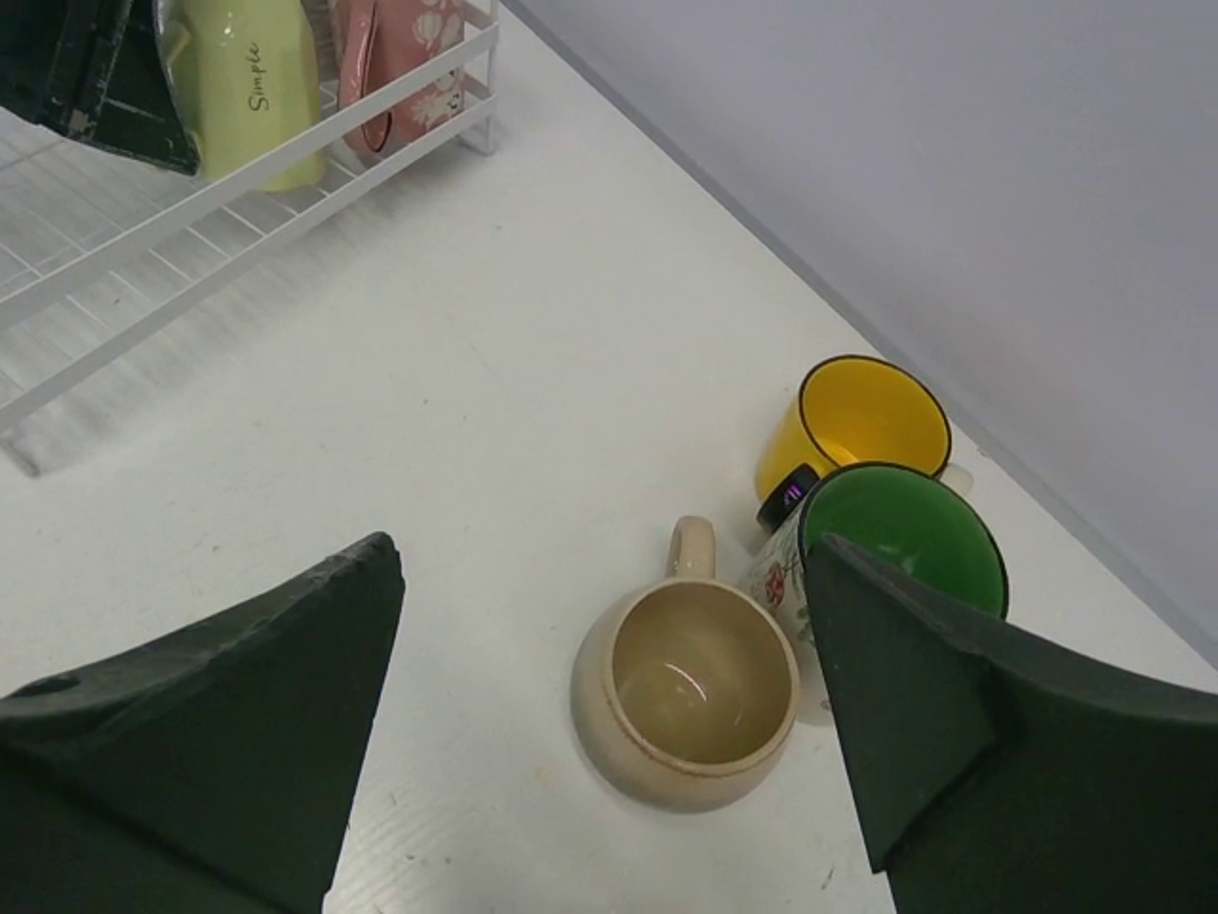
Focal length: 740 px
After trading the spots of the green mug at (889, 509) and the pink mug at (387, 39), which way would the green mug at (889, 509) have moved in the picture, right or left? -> left
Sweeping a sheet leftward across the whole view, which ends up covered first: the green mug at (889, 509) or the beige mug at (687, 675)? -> the green mug
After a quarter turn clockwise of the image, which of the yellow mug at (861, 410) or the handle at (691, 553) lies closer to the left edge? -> the handle
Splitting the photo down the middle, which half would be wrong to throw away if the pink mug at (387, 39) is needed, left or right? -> left
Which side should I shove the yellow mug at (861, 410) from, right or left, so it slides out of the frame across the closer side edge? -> left
